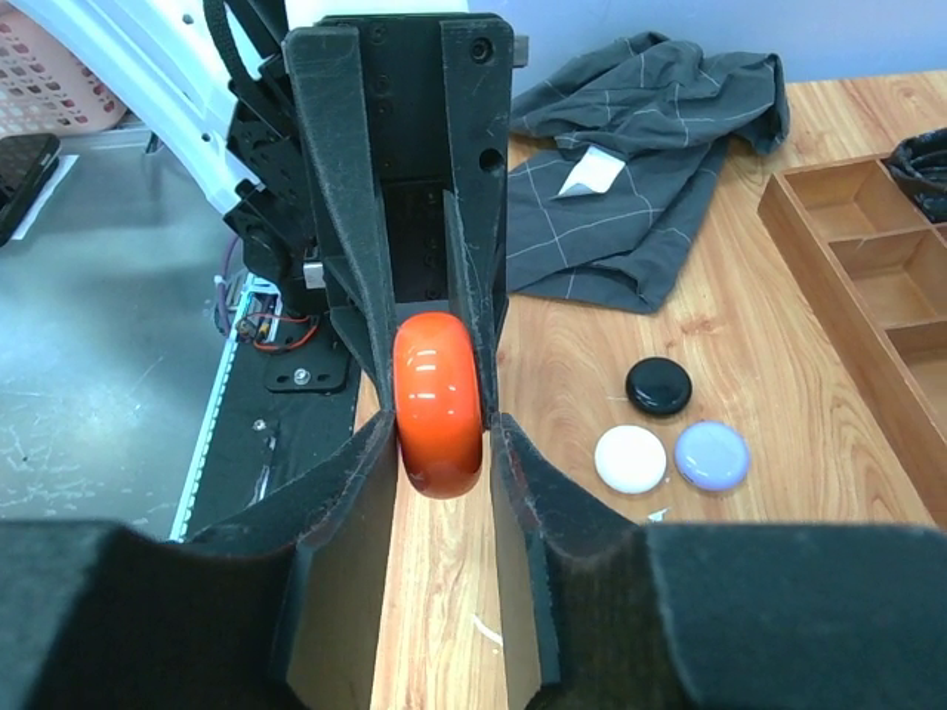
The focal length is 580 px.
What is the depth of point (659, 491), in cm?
40.8
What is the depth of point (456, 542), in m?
0.404
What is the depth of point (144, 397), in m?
0.495
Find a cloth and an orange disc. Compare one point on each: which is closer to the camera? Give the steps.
Cloth: pixel (645, 99), depth ≈ 55.2 cm
Orange disc: pixel (435, 369), depth ≈ 13.5 cm
Compare the depths: 13.5 < 55.2
Answer: orange disc
